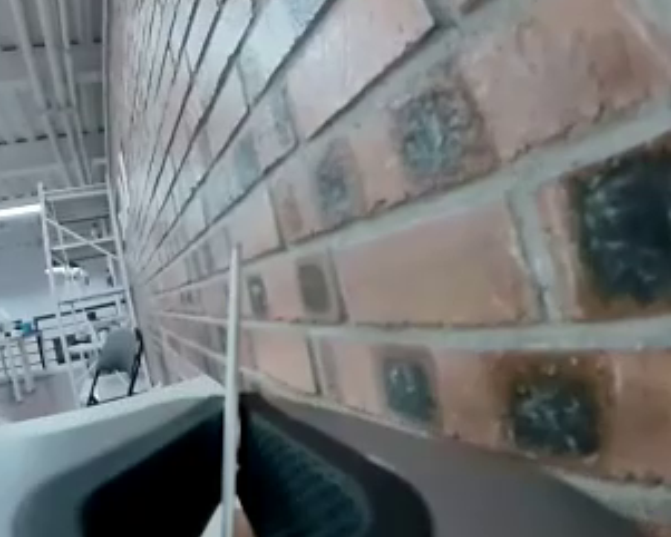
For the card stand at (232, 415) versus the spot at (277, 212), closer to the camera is the card stand at (232, 415).
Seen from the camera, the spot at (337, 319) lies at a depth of 0.228 m.
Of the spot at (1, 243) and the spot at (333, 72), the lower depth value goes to the spot at (333, 72).
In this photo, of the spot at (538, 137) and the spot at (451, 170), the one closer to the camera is the spot at (538, 137).
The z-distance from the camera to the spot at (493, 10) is 0.102 m.
